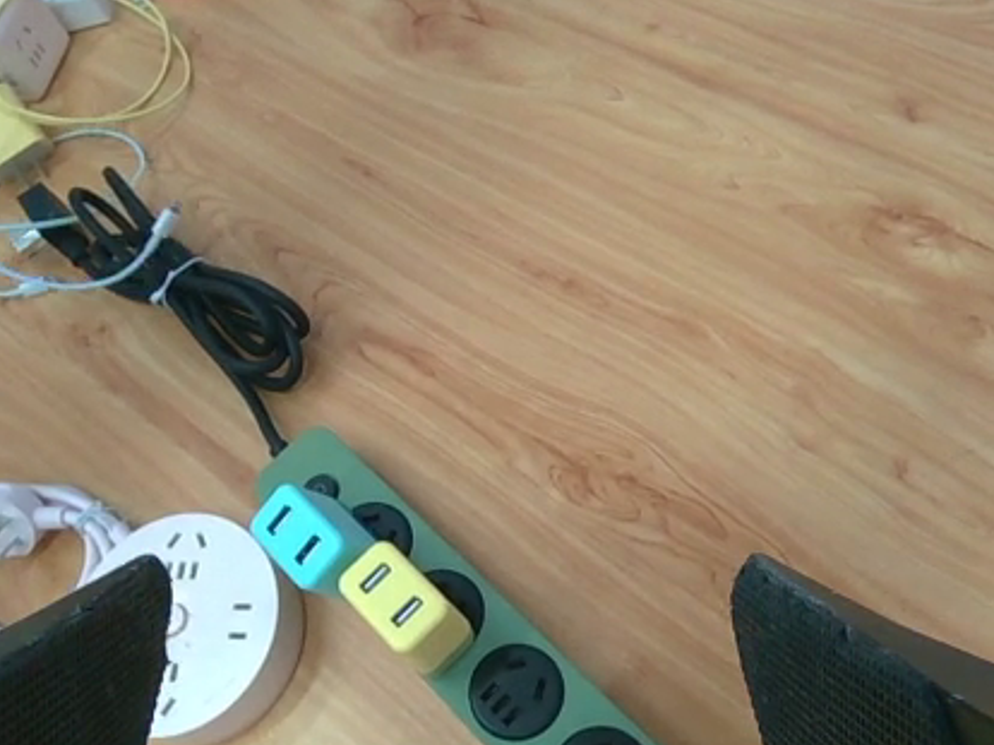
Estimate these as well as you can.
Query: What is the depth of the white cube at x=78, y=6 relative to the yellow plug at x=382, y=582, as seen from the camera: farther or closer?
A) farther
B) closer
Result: A
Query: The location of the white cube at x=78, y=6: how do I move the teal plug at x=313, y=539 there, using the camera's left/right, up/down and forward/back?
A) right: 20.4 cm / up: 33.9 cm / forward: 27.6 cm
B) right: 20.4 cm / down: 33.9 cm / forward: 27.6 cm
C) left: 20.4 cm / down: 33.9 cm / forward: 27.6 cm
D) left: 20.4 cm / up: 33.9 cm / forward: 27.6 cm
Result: D
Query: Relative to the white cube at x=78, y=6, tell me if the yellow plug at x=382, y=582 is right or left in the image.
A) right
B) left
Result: A
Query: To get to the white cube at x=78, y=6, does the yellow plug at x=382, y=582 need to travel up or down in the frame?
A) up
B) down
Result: A
